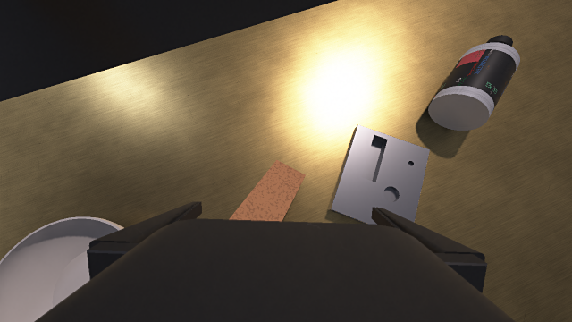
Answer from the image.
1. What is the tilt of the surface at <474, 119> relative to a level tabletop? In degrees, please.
90 degrees
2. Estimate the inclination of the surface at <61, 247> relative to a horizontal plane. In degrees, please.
32 degrees
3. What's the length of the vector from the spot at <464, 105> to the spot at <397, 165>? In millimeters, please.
109 mm
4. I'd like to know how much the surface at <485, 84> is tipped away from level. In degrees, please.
4 degrees
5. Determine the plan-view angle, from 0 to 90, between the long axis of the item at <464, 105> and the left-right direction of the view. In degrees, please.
52 degrees
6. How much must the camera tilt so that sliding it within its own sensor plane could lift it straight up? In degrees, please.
75 degrees
